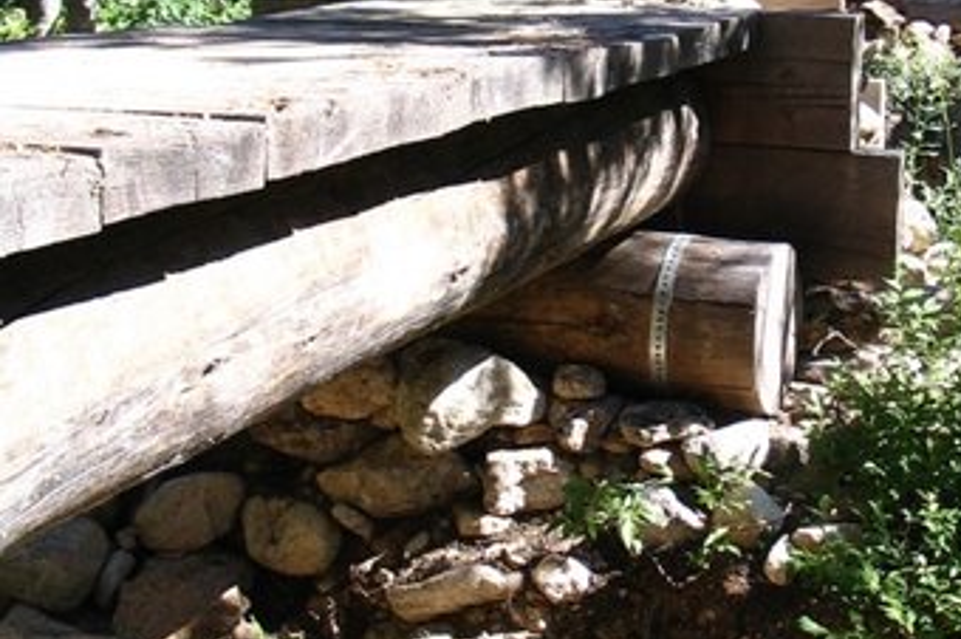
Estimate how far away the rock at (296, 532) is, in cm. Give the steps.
Endpoints: (241, 537), (340, 537)
Real size ≈ 27.7 cm
Apparent size = 340 - 241 = 99 px
Focal length ≈ 1410 px
Distance from the camera = focal length × real size / apparent size = 1410 × 27.7 / 99 = 394.5 cm
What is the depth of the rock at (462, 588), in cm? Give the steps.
Endpoints: (386, 609), (521, 573)
Real size ≈ 36.8 cm
Apparent size = √((521 - 386)² + (609 - 573)²) = 140 px
Distance from the camera = focal length × real size / apparent size = 1410 × 36.8 / 140 = 370.6 cm
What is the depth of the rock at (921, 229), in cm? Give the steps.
Endpoints: (916, 197), (914, 255)
Real size ≈ 20.8 cm
Apparent size = √((916 - 914)² + (255 - 197)²) = 58 px
Distance from the camera = focal length × real size / apparent size = 1410 × 20.8 / 58 = 505.7 cm
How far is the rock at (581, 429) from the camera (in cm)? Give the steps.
Endpoints: (551, 422), (615, 422)
Real size ≈ 18.6 cm
Apparent size = 615 - 551 = 64 px
Distance from the camera = focal length × real size / apparent size = 1410 × 18.6 / 64 = 409.8 cm
